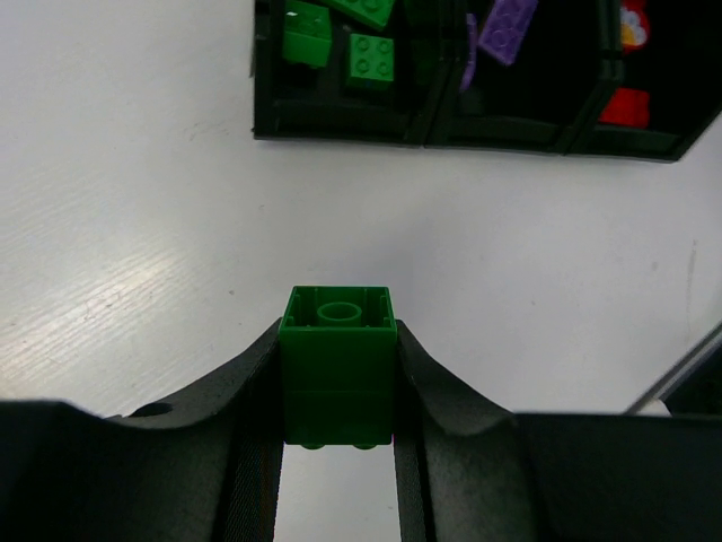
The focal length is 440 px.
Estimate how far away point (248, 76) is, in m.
0.32
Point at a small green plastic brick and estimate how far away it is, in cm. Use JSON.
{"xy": [307, 31], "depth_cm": 29.7}
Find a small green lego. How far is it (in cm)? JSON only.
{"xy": [369, 51], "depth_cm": 31.7}
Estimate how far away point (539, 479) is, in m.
0.04
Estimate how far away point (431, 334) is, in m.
0.35
